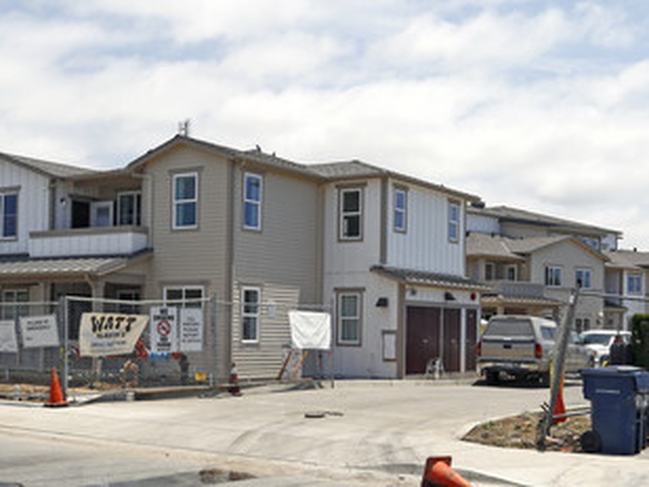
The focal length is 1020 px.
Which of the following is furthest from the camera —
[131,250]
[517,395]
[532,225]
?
[532,225]

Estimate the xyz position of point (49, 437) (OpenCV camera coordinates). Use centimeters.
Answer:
(-436, 308, 1619)

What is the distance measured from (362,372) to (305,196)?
5.66 m

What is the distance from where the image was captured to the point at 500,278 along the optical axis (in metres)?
53.7

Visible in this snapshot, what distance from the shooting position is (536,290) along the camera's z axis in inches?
1920

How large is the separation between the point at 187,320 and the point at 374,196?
10.6m

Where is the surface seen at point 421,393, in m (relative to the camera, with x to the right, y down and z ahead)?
(2.32, 3.61, 24.40)

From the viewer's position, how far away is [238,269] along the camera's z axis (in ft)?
92.6

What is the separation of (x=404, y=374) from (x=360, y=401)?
904 cm

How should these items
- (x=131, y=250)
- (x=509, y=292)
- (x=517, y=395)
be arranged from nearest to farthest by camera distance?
1. (x=517, y=395)
2. (x=131, y=250)
3. (x=509, y=292)

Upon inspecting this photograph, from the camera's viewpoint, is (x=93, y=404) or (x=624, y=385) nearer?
(x=624, y=385)

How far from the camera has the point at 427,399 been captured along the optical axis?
22.3 metres

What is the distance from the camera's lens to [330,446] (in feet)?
48.4

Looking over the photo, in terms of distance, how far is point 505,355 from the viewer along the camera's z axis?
27.2 metres

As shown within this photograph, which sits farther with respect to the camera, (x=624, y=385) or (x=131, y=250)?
(x=131, y=250)

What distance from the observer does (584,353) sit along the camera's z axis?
91.7 ft

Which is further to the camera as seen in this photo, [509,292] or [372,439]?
[509,292]

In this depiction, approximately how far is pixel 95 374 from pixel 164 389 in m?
2.37

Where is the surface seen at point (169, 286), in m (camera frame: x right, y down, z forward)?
(-4.45, 1.24, 29.28)

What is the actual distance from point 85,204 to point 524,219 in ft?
116

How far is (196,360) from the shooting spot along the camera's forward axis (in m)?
27.8

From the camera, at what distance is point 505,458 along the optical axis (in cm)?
1331

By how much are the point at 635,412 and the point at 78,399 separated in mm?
11329
